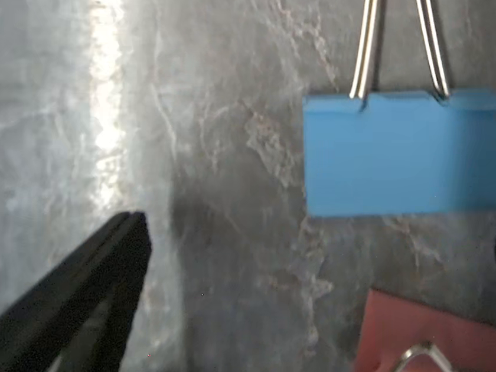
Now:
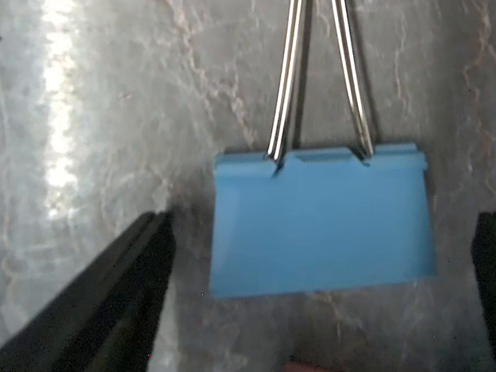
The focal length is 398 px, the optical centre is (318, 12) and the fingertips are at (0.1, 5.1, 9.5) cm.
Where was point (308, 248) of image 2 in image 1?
[392, 172]
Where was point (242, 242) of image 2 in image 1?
[329, 171]
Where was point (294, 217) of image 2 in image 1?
[378, 144]
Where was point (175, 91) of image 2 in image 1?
[264, 31]
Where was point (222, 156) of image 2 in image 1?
[309, 93]
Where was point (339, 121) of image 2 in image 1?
[413, 59]
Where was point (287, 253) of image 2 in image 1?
[372, 176]
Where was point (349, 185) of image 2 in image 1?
[427, 122]
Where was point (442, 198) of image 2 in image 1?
out of view
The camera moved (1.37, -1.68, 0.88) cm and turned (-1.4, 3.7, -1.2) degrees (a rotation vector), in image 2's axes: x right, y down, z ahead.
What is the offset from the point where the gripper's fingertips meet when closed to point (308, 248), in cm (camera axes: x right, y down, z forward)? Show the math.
In image 1: (392, 172)
Lens distortion: small
Corrected for the turn = (392, 172) rotated by (1.4, -3.7, 1.2) degrees = (362, 161)
Parallax in y = 161 - 248 = -87 px
Pixels from centre = 161 - 12 = 149 px
Depth = (focal length · move down - pixels from centre · move ahead) / parallax = (398 · (-1.68) - 149 · 0.88) / (-87) = (-668.64 - 131.12) / (-87) = -799.76 / (-87) = 9.2 cm
Right of the camera ≈ -0.2 cm
Down from the camera ≈ 5.1 cm
From the fingertips = (right, down, depth) - fingertips = (-0.2, 5.1, 9.2) - (0.1, 5.1, 9.5) = (-0.3, 0.0, -0.3) cm
Is that point where the fingertips would close? yes
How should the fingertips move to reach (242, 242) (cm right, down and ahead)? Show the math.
In image 1: (329, 171)
Lens distortion: small
Corrected for the turn = (329, 171) rotated by (1.4, -3.7, 1.2) degrees = (300, 160)
Parallax in y = 160 - 242 = -82 px
Pixels from centre = 160 - 12 = 148 px
Depth = (focal length · move down - pixels from centre · move ahead) / parallax = (398 · (-1.68) - 148 · 0.88) / (-82) = (-668.64 - 130.24) / (-82) = -798.88 / (-82) = 9.7 cm
Right of the camera ≈ -1.9 cm
Down from the camera ≈ 5.3 cm
From the fingertips = (right, down, depth) - fingertips = (-1.9, 5.3, 9.7) - (0.1, 5.1, 9.5) = (-2.0, 0.2, 0.2) cm
Is that point where the fingertips would close? yes
